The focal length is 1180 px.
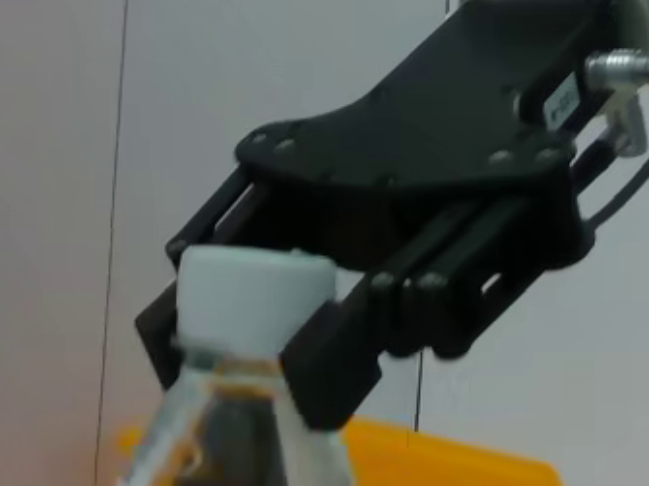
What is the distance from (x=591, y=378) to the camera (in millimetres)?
959

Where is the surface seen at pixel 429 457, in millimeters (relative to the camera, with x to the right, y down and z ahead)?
(58, 120, 666)

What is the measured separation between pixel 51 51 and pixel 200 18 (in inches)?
5.27

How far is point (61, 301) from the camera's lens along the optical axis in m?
0.62

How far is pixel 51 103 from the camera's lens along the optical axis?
607 mm

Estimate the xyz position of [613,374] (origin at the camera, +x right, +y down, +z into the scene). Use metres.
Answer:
(0.227, 0.104, 0.951)

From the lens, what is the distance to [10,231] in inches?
23.21

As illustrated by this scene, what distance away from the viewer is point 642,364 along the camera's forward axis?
941mm

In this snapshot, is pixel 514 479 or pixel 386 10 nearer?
pixel 514 479

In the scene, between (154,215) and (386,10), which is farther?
(386,10)

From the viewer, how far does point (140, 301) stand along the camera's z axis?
0.69 m

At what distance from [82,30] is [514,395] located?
20.53 inches

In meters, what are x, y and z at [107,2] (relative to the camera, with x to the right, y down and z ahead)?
(-0.119, -0.132, 0.639)

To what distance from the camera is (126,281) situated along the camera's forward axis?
0.67 m

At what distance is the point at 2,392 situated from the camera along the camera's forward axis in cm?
59.3

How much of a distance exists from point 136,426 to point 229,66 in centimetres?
23.2

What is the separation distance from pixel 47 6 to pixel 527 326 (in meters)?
0.53

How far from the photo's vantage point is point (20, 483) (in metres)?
0.61

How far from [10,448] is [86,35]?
0.722 feet

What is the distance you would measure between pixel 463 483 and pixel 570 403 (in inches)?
13.24
